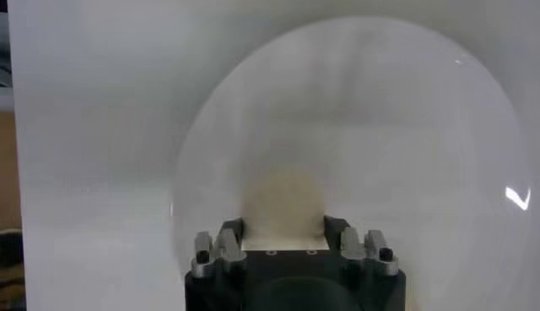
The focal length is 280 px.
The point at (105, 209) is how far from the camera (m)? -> about 0.226 m
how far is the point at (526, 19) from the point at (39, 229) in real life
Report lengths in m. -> about 0.461 m
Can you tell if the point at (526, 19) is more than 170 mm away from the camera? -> yes
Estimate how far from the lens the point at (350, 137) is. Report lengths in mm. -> about 241 mm
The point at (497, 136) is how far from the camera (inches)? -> about 9.7 in
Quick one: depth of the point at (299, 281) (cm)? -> about 13.5 cm
